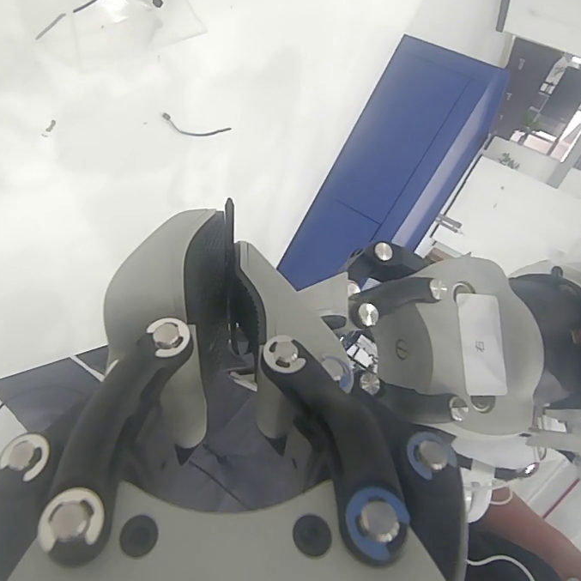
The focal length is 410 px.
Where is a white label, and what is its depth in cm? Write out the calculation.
Pixel: (481, 325)
Endpoints: (477, 294), (487, 394)
Apparent span = sqrt((487 - 477)^2 + (394 - 294)^2) = 100 px
Actual span: about 3.9 cm
Distance from the camera = focal length * actual span / apparent span = 410 * 3.9 / 100 = 16.0 cm
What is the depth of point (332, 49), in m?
0.473
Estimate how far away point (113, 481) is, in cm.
6.6
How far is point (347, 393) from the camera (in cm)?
7.8
